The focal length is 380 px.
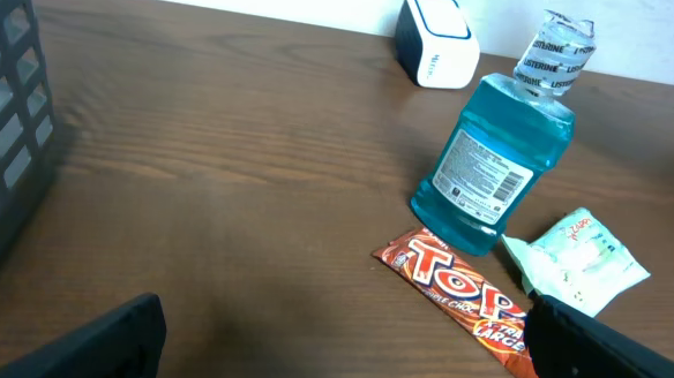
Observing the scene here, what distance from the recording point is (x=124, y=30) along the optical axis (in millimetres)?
441

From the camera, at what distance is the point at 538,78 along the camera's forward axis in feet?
0.711

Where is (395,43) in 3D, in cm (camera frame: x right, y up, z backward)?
(9.2, 23.0, -58.5)

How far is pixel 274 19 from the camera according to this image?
555mm

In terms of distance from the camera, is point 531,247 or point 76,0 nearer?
point 531,247

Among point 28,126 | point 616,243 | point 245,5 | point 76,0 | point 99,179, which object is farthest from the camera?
point 245,5

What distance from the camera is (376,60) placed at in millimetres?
527

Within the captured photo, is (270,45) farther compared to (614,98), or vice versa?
(614,98)

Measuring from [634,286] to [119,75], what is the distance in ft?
1.717

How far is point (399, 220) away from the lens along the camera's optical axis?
12.47 inches

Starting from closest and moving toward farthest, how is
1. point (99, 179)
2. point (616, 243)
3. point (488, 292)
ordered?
point (488, 292)
point (99, 179)
point (616, 243)

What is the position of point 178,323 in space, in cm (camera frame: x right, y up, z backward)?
(-9.3, -7.9, -22.1)

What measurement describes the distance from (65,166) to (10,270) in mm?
91

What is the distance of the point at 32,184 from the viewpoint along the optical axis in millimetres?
244

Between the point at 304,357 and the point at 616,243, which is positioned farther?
the point at 616,243

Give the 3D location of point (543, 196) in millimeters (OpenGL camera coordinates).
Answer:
(215, -8, -385)

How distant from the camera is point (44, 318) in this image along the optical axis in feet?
0.681

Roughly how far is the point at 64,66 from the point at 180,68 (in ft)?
0.350

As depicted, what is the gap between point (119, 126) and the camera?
325 millimetres

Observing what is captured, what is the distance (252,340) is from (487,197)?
0.185m

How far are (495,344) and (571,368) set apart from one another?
0.630 feet

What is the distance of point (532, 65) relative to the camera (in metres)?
0.215

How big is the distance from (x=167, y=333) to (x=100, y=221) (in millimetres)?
97
